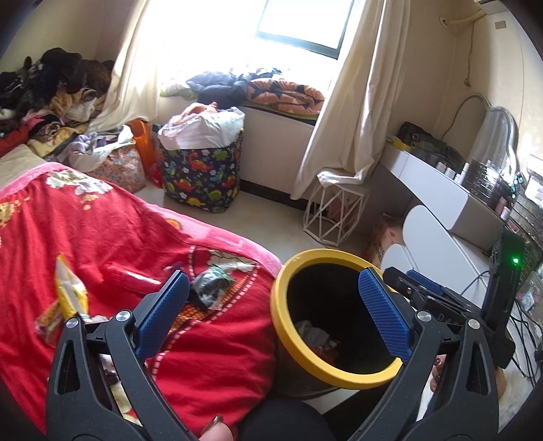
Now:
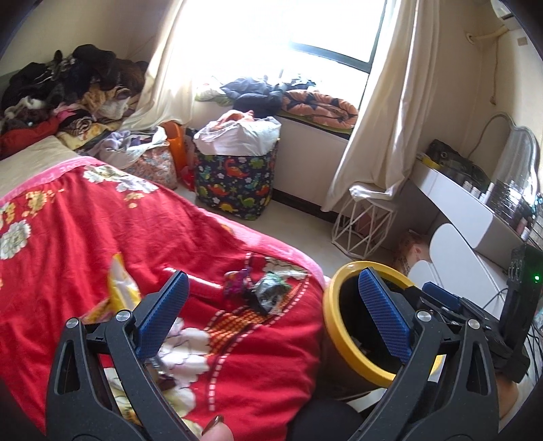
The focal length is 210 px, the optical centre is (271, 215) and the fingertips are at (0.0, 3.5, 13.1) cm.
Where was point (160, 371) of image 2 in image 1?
[103, 367]
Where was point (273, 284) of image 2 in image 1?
[214, 277]
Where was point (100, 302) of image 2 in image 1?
[53, 303]
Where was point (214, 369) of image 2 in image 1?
[153, 366]
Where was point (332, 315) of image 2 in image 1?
[277, 309]
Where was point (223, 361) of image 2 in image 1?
[161, 359]
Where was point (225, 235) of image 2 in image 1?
[169, 229]
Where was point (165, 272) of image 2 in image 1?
[108, 270]
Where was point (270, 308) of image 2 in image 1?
[210, 304]
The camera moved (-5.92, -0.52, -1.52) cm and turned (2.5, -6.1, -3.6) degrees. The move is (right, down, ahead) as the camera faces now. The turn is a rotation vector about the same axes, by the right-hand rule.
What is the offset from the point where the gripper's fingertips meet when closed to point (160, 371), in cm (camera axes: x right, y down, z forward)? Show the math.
Match in image 1: (103, 367)
Lens distortion: too large to triangulate
Depth ≈ 14.8 cm
Right of the camera ≈ -11.4 cm
Down from the camera ≈ 16.2 cm
From the fingertips = (right, down, depth) - fingertips = (-11.4, 16.2, 14.8) - (0.0, 3.5, 13.1) = (-11.4, 12.7, 1.7) cm
Is that point where the fingertips would close? no
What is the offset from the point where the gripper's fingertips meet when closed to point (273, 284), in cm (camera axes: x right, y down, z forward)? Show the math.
Match in image 1: (214, 277)
Lens distortion: too large to triangulate
Depth ≈ 29.7 cm
Right of the camera ≈ 0.3 cm
Down from the camera ≈ 10.0 cm
From the fingertips = (right, down, depth) - fingertips = (0.3, 10.0, 29.7) - (0.0, 3.5, 13.1) = (0.3, 6.5, 16.6) cm
Is that point where the fingertips would close? no
